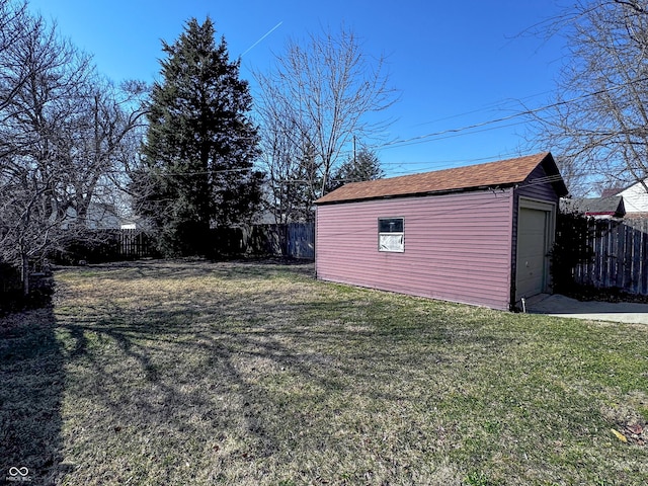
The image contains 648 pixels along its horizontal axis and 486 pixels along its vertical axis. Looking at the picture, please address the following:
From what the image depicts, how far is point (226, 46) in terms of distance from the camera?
16953 millimetres

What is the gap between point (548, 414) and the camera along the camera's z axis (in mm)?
2652

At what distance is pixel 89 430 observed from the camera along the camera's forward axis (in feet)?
8.13

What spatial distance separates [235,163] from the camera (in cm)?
1689

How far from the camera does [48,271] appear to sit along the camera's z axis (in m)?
11.6

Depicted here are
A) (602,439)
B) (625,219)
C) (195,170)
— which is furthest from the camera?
(195,170)

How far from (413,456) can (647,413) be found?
2.08m

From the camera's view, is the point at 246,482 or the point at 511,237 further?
the point at 511,237

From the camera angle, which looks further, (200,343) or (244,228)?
(244,228)

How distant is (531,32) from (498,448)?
610 cm

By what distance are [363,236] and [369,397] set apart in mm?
5814

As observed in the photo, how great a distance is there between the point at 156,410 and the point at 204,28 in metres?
18.8

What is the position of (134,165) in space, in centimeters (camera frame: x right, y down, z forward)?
(-995, -406, 1731)

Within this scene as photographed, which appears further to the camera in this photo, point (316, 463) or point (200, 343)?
point (200, 343)

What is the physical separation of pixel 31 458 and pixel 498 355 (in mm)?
4339

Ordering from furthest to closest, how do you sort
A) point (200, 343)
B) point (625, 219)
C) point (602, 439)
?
point (625, 219)
point (200, 343)
point (602, 439)

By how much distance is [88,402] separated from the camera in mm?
2889

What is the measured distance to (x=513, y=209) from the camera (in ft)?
19.2

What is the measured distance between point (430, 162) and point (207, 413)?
14532 mm

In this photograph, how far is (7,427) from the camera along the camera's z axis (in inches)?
99.1

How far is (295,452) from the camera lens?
2.25 meters

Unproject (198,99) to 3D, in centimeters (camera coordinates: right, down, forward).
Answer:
(-618, -708, 1633)

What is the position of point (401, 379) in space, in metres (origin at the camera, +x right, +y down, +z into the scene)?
(0.77, 1.36, 3.30)
